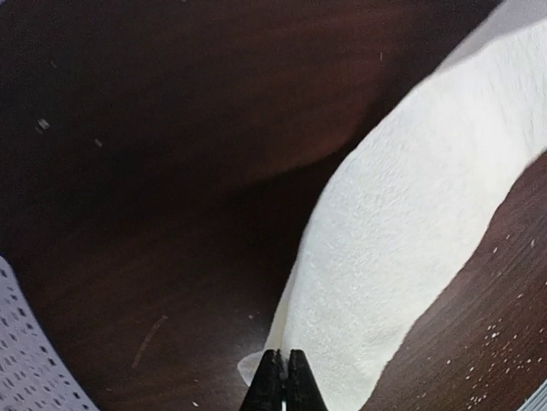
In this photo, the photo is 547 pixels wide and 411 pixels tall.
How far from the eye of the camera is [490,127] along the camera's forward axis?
0.614ft

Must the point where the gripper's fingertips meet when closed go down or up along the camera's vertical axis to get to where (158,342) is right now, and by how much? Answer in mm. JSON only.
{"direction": "down", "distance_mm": 36}

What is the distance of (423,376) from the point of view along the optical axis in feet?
0.67

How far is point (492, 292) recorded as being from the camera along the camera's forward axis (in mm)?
209

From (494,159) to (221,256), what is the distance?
22.8 centimetres

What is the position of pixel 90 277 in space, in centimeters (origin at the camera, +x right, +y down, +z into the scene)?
(-13.2, 4.4, 16.6)

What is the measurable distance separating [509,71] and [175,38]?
28.7 centimetres

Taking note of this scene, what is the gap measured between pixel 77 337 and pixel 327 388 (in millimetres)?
190

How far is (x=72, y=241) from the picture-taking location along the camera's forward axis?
0.16 m

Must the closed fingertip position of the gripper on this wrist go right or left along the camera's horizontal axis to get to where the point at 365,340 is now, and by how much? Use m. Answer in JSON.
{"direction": "right", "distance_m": 0.059}

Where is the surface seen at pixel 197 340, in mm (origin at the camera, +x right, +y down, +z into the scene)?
(-57, 86, 178)

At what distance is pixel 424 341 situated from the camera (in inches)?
7.92

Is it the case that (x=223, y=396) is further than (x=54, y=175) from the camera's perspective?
Yes

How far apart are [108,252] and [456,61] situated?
303mm

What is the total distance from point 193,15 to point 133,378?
26.8 centimetres

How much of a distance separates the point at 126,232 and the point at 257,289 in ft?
0.31

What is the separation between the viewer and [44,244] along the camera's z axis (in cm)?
16.0

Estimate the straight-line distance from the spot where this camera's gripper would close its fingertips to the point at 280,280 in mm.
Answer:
90

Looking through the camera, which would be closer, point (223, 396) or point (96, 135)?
point (96, 135)

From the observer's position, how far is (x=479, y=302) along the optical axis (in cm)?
20.7

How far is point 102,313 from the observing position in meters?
0.17

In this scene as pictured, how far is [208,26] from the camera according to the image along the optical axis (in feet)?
0.55

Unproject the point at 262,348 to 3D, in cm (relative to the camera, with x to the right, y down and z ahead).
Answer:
(-1.2, 9.2, 18.4)

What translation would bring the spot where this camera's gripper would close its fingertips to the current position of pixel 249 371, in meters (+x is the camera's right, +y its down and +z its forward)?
(-0.024, 0.059, 0.091)
